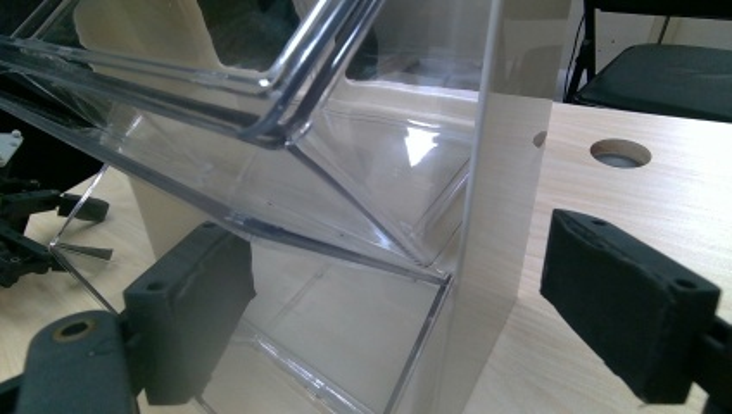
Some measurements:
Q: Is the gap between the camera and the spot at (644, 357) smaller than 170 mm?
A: Yes.
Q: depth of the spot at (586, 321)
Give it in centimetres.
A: 8.4 cm.
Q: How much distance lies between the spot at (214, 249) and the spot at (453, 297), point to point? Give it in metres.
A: 0.087 m.
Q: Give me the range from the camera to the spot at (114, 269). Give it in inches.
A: 13.1 in.
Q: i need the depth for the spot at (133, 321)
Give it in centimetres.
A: 6.5 cm.
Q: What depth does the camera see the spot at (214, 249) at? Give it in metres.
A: 0.078 m.
